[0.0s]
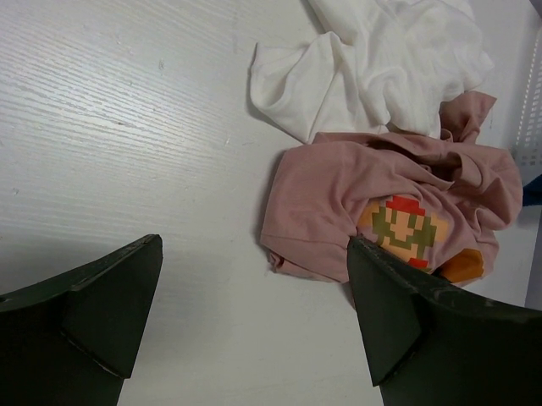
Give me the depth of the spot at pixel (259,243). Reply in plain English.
Looking through the camera, the spot at pixel (259,243) is about 29.5 centimetres away.
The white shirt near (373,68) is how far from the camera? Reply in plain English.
From the viewpoint of this photo, the white shirt near (373,68) is 31.1 centimetres away.
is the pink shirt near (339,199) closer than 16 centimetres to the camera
No
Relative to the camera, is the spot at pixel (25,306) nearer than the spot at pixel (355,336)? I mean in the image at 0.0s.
Yes
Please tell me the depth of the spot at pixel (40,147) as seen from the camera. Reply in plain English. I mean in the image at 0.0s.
Along the camera's viewing axis, the spot at pixel (40,147) is 20.1 centimetres out.
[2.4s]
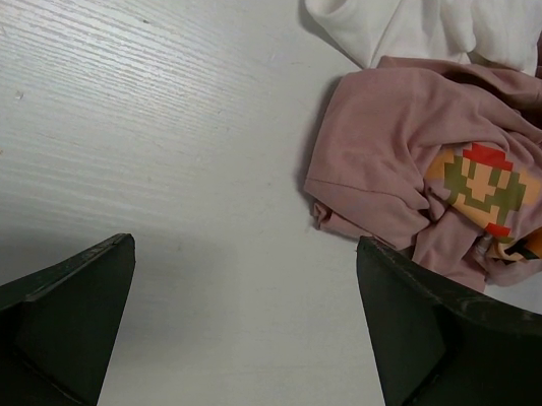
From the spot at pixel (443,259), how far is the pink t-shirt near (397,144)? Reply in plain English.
In the real scene, the spot at pixel (443,259) and the pink t-shirt near (397,144) are separated by 11.4 centimetres, point to point.
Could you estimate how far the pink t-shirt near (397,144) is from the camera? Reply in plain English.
From the viewpoint of this photo, the pink t-shirt near (397,144) is 28.9 centimetres away.
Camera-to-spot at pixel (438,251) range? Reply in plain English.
The range from the camera to the spot at pixel (438,251) is 33.1 centimetres.
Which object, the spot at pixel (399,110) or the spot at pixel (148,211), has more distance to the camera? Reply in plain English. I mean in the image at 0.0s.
Comparing the spot at pixel (148,211) and the spot at pixel (399,110), the more distant object is the spot at pixel (399,110).
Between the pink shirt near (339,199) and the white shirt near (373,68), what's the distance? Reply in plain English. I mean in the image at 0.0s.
Taking depth into account, the pink shirt near (339,199) and the white shirt near (373,68) are 12.9 centimetres apart.
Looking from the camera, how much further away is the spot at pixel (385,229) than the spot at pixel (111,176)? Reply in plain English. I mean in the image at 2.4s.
Taking the spot at pixel (111,176) as the reference, the spot at pixel (385,229) is farther away by 7.7 centimetres.
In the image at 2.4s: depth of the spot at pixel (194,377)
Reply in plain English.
Seen from the camera, the spot at pixel (194,377) lies at a depth of 26.7 centimetres.
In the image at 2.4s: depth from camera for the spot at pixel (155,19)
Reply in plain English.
The estimated depth of the spot at pixel (155,19) from the camera is 21.3 centimetres.
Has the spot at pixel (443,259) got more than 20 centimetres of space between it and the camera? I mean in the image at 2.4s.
Yes
